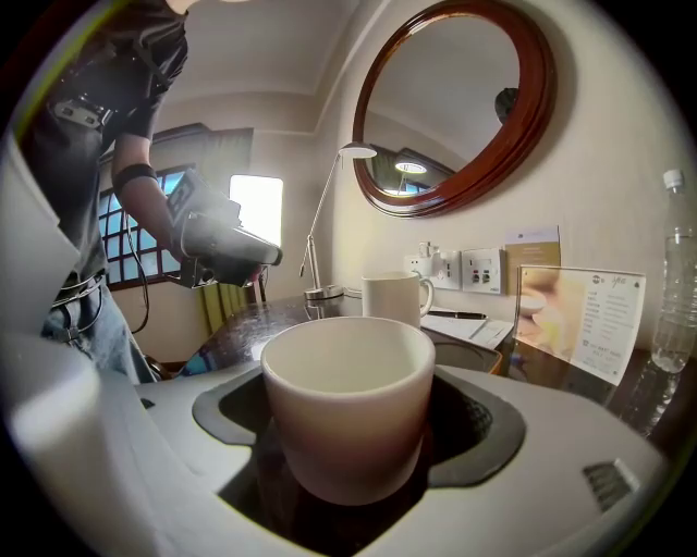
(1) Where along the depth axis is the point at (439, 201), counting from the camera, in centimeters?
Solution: 33.2 centimeters.
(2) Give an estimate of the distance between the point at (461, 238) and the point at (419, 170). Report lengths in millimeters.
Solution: 224 millimeters.
